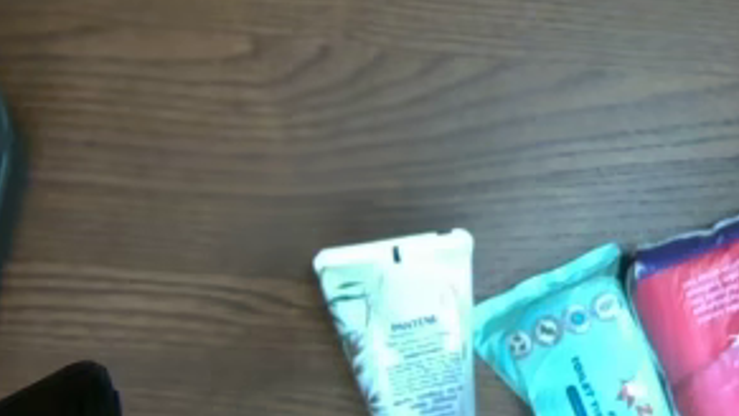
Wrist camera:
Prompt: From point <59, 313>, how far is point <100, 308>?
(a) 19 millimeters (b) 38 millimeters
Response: (a) 19 millimeters

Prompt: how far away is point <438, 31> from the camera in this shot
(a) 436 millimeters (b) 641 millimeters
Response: (a) 436 millimeters

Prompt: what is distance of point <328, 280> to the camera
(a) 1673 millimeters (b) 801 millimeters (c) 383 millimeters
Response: (c) 383 millimeters

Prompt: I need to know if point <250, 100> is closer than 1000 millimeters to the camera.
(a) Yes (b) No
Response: (a) Yes

